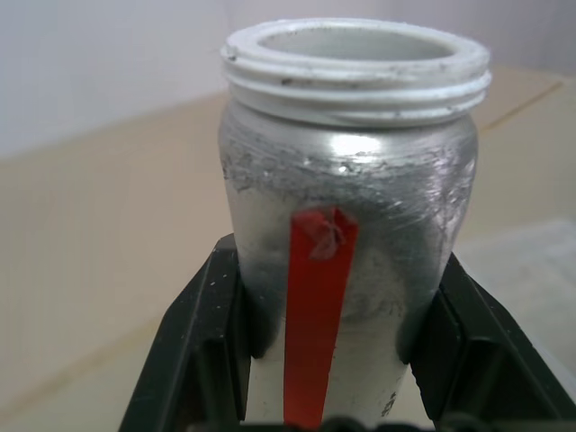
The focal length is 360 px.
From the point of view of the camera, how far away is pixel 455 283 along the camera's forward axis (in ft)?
0.230

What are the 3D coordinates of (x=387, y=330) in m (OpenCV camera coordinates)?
(0.018, 0.021, 0.065)

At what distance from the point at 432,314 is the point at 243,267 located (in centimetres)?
3.8

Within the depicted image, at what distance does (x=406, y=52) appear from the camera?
0.070 meters

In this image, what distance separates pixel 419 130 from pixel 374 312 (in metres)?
0.031

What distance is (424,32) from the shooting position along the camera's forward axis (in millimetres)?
69

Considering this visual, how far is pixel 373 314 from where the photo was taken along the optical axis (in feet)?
0.203

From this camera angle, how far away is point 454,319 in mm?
63

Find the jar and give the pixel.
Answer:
(346, 225)

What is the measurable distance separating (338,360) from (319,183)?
0.036m

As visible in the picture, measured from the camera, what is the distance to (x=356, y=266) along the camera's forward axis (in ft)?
0.187

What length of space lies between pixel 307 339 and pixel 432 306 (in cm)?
2.5

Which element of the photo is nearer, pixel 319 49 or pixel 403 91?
pixel 403 91

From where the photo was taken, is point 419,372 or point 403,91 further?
point 419,372

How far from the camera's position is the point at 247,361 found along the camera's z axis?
0.075 meters

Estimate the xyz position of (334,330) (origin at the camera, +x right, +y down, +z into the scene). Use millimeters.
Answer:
(8, 20, 63)

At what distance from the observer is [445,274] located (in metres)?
0.072
